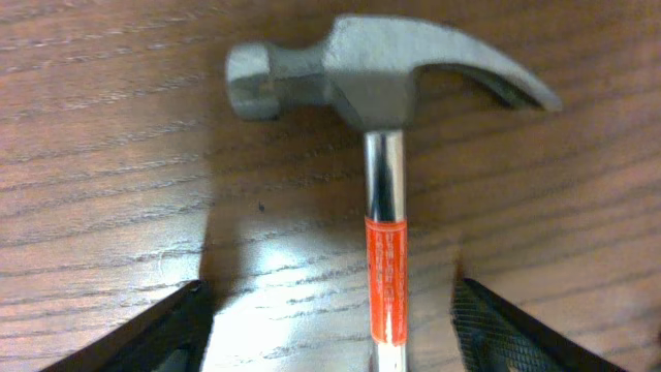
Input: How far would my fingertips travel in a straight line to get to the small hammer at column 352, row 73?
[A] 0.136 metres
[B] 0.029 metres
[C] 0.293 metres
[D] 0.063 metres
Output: D
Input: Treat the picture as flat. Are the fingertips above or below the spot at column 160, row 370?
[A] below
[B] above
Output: B
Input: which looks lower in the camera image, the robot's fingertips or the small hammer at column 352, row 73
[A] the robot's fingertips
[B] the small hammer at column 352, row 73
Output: A
